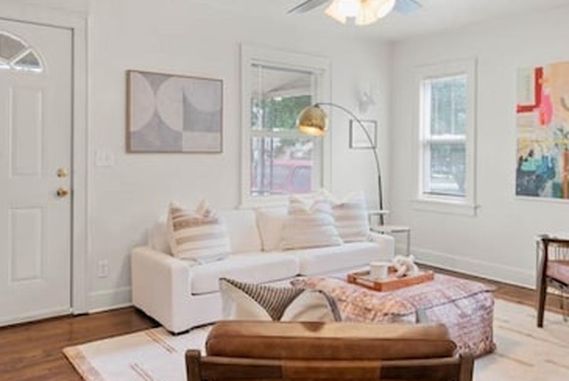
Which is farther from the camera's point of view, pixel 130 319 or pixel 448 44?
pixel 448 44

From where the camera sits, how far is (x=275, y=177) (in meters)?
5.13

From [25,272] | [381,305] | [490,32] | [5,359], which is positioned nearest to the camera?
[381,305]

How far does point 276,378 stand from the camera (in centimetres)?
124

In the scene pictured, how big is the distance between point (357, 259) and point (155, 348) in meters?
1.78

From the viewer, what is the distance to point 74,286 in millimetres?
4089

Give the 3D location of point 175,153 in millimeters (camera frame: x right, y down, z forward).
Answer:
(-902, -322, 4460)

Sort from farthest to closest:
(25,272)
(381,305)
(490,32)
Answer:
(490,32), (25,272), (381,305)

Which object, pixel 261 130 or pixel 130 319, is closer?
pixel 130 319

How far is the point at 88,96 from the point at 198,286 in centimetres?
168

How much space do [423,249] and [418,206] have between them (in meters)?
0.46

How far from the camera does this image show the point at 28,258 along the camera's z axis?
392cm

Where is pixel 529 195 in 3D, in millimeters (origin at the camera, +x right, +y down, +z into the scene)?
(2240, 51, 4480)

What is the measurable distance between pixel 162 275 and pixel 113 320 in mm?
617

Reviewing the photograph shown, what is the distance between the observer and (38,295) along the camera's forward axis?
13.1 feet

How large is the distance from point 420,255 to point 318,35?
262cm

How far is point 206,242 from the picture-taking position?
3875 mm

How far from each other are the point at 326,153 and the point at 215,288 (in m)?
2.15

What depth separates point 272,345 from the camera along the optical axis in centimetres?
127

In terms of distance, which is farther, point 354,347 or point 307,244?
point 307,244

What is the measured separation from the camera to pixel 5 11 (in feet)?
12.1

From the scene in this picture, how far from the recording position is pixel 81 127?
401cm

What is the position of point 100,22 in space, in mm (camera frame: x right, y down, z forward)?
(-1398, -1299, 4048)
